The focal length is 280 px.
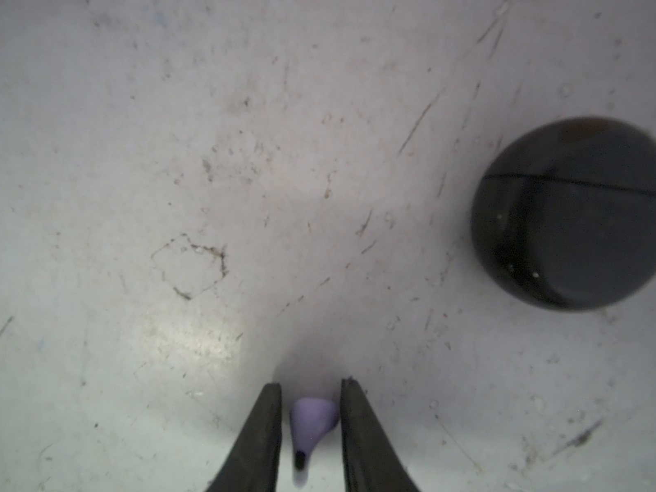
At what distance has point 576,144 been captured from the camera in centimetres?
7.5

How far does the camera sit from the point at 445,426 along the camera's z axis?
4.07 inches

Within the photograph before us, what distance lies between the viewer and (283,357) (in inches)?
3.81

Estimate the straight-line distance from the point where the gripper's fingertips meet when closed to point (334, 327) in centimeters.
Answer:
2.4

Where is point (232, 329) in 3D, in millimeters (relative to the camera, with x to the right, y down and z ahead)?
(-33, 27, 94)

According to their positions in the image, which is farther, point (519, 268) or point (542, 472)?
point (542, 472)

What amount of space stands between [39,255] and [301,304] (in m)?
0.090

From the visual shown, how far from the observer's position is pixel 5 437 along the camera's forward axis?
0.312ft

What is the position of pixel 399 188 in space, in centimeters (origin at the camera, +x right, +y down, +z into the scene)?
(2.2, -1.7, 9.0)

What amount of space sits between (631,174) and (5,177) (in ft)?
0.595

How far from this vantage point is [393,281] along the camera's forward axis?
9.4 cm

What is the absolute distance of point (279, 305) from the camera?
0.094 meters

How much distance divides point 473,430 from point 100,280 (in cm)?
13.9

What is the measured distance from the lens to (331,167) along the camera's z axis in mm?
87

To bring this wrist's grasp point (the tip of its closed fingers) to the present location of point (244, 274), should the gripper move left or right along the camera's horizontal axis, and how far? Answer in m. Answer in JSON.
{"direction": "left", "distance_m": 0.020}

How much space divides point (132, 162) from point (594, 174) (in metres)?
0.130

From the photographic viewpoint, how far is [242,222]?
0.290ft

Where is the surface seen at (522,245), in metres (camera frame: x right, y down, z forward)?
(0.051, 0.000, 0.078)

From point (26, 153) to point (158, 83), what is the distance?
48mm

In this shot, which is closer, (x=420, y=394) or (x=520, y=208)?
(x=520, y=208)

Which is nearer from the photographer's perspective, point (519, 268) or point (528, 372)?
point (519, 268)

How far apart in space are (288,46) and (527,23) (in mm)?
71

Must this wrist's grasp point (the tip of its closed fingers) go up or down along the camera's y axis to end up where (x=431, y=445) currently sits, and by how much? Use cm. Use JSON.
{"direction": "down", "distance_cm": 1.9}

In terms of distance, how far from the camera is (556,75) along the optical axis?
8.7cm

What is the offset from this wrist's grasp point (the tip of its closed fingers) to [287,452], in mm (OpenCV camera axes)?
(-7, 23, 7)
